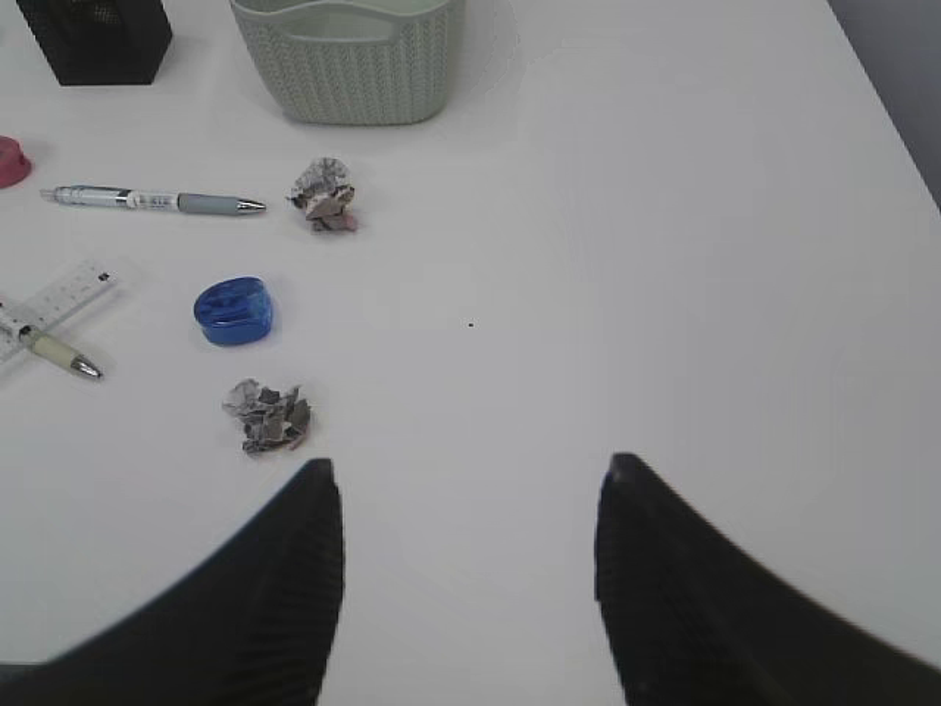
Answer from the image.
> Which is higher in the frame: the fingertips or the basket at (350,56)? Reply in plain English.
The basket at (350,56) is higher in the frame.
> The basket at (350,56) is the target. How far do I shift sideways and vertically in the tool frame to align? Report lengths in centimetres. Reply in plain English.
The in-plane displacement from the gripper axis to the basket at (350,56) amounts to 6.7 cm to the left and 3.8 cm up.
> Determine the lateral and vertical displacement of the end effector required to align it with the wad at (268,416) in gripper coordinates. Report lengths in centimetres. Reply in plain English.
To line the gripper up with the wad at (268,416) in its own frame, it should move 9.6 cm to the left and 11.7 cm down.
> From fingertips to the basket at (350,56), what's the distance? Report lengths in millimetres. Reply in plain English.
From the fingertips, the distance to the basket at (350,56) comes to 406 mm.
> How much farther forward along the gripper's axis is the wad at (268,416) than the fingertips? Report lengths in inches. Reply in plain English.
In the pointing direction, the distance still to close between the jaws and the wad at (268,416) is 8.3 in.
